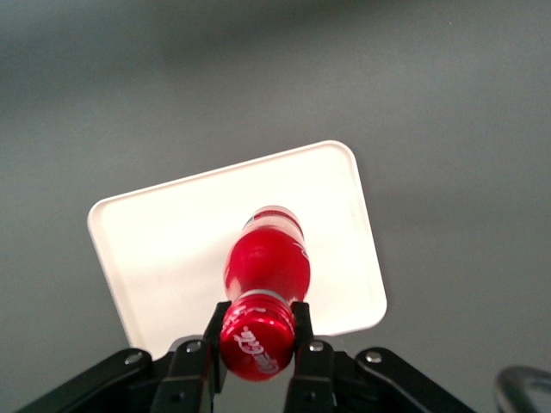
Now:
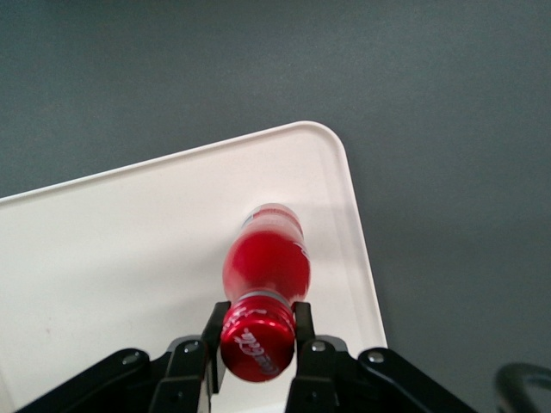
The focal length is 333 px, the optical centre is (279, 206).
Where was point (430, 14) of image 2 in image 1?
[413, 67]
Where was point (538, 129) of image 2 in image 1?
[488, 143]
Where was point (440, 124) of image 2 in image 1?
[420, 140]
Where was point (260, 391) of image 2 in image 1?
hidden
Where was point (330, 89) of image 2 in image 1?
[345, 118]
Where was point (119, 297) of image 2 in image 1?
[204, 256]
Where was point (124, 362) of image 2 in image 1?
on the gripper
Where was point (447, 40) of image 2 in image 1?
[424, 84]
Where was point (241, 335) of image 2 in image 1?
moved
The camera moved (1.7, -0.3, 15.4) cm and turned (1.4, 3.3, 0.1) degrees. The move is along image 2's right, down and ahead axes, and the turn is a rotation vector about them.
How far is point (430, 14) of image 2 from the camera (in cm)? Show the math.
Match in image 1: (413, 67)
Lens distortion: small
With the camera's turn undone = (413, 67) rotated by (-1.4, -3.3, -0.1) degrees = (390, 79)
Parallax in y = 79 - 14 = 65 px
Pixels from centre = 79 - 206 = -127 px
Depth = (focal length * move down - pixels from centre * move ahead) / parallax = (333 * (-0.3) - (-127) * 15.4) / 65 = (-99.9 - (-1955.8)) / 65 = 1855.9 / 65 = 28.6 cm
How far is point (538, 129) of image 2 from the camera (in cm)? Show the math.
Match in image 1: (488, 143)
Lens distortion: small
With the camera's turn undone = (488, 143) rotated by (-1.4, -3.3, -0.1) degrees = (461, 153)
Parallax in x = 461 - 538 = -77 px
Pixels from centre = 461 - 279 = 182 px
Depth = (focal length * move right - pixels from centre * move ahead) / parallax = (333 * 1.7 - 182 * 15.4) / (-77) = (566.1 - 2802.8) / (-77) = -2236.7 / (-77) = 29.0 cm
